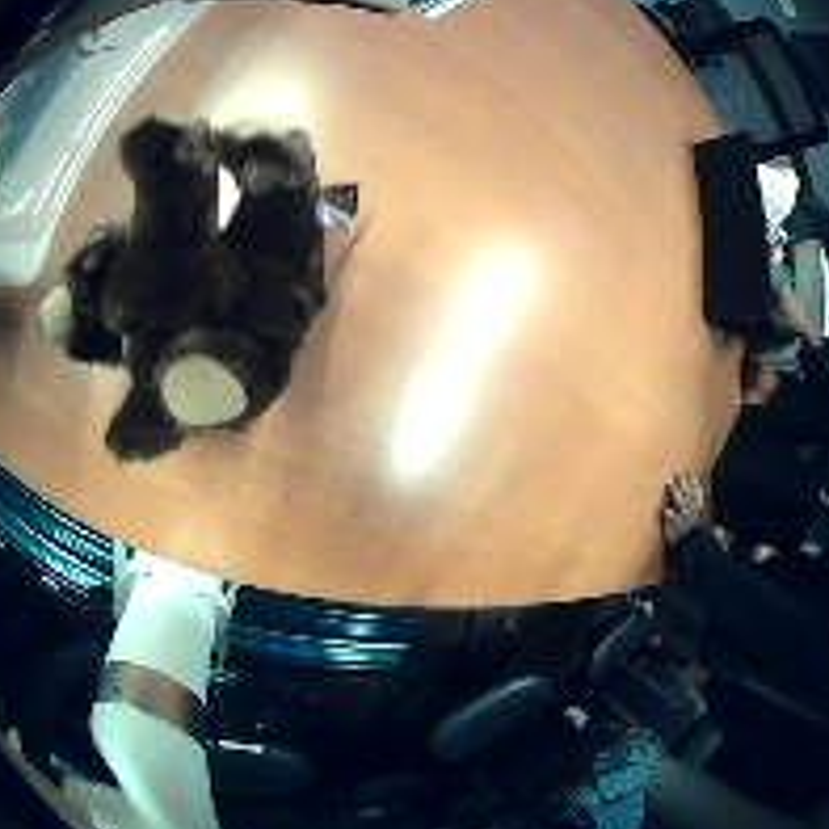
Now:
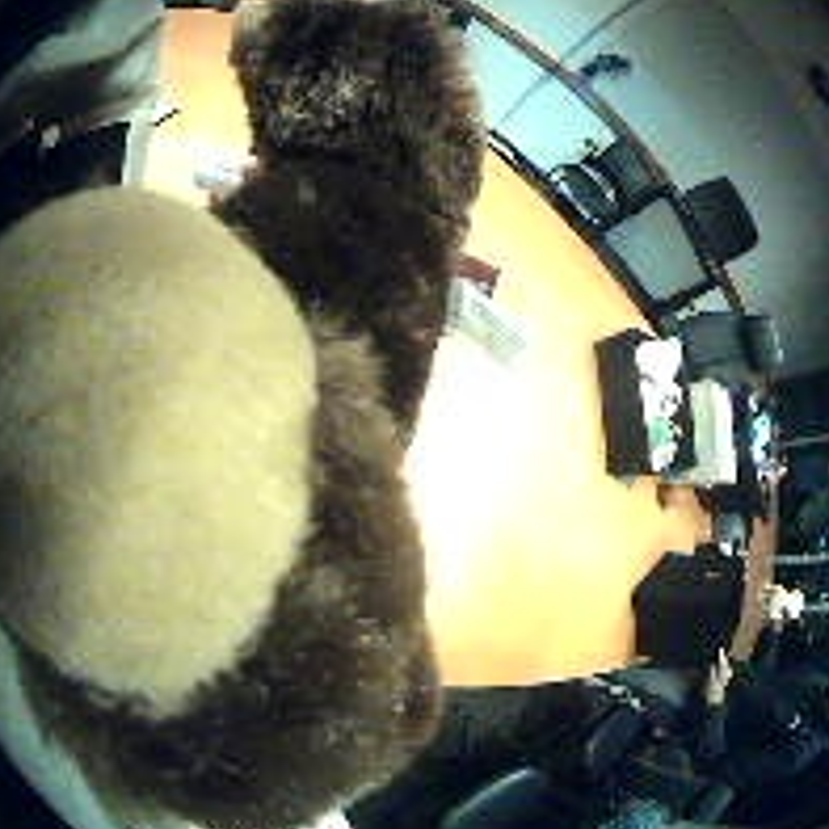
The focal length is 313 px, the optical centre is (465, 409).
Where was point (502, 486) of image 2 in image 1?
[576, 276]
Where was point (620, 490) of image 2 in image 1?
[711, 347]
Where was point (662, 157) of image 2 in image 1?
out of view
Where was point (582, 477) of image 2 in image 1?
[677, 309]
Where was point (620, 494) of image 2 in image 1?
[710, 353]
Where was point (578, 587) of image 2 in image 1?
[651, 468]
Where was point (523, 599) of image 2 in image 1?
[585, 475]
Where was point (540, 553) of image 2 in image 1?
[617, 406]
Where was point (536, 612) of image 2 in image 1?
[597, 497]
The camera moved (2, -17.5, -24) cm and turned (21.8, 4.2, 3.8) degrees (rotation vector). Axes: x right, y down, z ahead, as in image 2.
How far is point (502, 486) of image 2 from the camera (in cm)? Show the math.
Match in image 1: (576, 276)
Lens distortion: too large to triangulate
Estimated depth ≈ 61.1 cm
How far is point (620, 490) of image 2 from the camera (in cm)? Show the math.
Match in image 1: (711, 347)
Lens distortion: too large to triangulate
Estimated depth ≈ 82.5 cm
